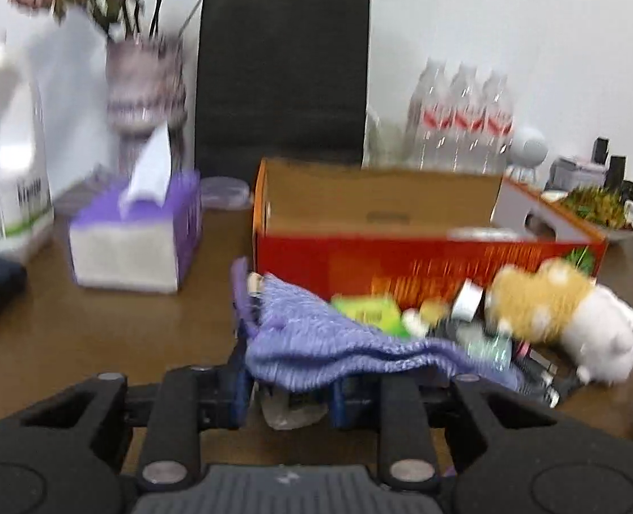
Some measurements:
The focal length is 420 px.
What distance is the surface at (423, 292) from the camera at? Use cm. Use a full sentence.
The estimated depth of the surface at (423, 292) from the camera is 33.8cm.
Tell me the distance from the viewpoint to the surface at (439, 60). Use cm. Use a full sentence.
From the viewpoint of this photo, the surface at (439, 60) is 67.1cm away.
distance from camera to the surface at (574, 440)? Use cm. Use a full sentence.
The range from the camera to the surface at (574, 440) is 6.2cm.
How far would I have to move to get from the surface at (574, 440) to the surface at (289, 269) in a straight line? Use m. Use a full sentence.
The surface at (574, 440) and the surface at (289, 269) sit about 0.265m from each other.
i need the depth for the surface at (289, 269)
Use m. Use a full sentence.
Along the camera's viewing axis, the surface at (289, 269) is 0.318m out.
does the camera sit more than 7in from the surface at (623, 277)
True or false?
true
